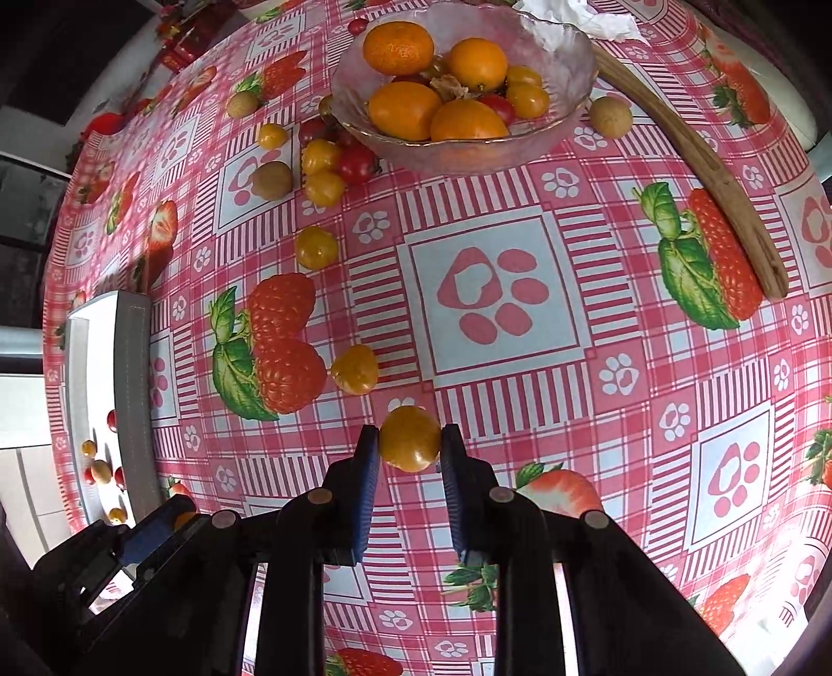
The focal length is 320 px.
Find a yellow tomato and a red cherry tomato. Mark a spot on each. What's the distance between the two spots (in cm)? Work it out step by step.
Yellow tomato: at (353, 372), depth ~ 13.3 cm
Red cherry tomato: at (498, 104), depth ~ 11.6 cm
Gap across the image ~ 14.5 cm
Depth gap = 13.3 - 11.6 = 1.7 cm
Straight-line distance = sqrt(gap across the image**2 + depth gap**2) = sqrt(14.5**2 + 1.7**2) = 14.6 cm
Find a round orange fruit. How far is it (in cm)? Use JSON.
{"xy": [403, 108], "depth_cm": 11.7}
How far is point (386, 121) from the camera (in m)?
0.123
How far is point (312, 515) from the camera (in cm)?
7.0
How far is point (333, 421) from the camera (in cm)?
15.2
